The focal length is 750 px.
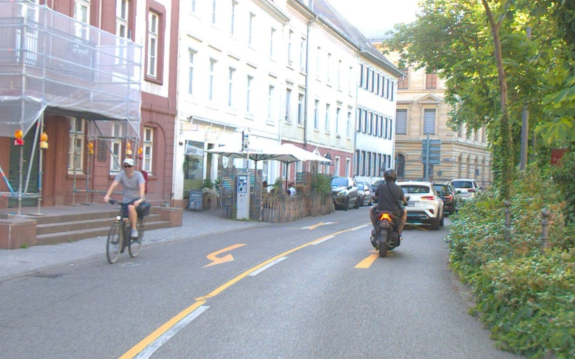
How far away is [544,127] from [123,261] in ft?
31.4

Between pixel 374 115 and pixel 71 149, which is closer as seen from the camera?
pixel 71 149

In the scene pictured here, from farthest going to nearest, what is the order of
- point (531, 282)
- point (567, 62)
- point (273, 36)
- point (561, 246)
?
1. point (273, 36)
2. point (567, 62)
3. point (561, 246)
4. point (531, 282)

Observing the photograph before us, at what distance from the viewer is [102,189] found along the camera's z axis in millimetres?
23123

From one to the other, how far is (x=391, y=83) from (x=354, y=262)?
5994 centimetres

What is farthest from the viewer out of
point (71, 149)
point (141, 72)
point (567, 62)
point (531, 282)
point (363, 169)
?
point (363, 169)

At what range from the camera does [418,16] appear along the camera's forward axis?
25.2 m

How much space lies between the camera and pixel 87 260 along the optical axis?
13820 mm

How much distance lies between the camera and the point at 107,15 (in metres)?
22.9

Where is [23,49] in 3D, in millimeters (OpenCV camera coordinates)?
(-5668, -2659, 16053)

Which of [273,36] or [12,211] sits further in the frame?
[273,36]

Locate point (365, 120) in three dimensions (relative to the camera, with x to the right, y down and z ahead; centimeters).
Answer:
(660, -482, 6388)

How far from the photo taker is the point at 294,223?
26.8 metres

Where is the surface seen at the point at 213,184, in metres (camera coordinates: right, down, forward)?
(-3.18, 0.20, 32.36)

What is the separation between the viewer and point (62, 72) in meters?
17.2

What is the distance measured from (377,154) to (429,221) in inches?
1745

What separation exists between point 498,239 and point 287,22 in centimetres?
3327

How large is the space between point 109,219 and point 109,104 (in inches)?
113

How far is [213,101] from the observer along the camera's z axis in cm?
3341

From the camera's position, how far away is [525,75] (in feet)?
63.7

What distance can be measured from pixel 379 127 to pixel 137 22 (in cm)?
4430

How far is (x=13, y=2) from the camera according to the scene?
16054 millimetres

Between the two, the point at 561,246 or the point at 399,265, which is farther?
the point at 399,265
